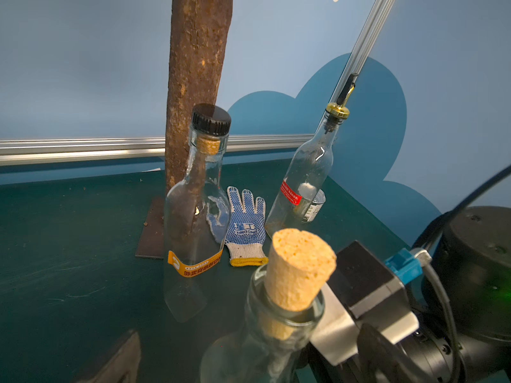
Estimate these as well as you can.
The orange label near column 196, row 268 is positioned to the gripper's left.
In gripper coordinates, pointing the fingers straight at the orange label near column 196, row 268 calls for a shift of 54 mm to the left and 64 mm down.
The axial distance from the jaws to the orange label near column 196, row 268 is 109 mm.
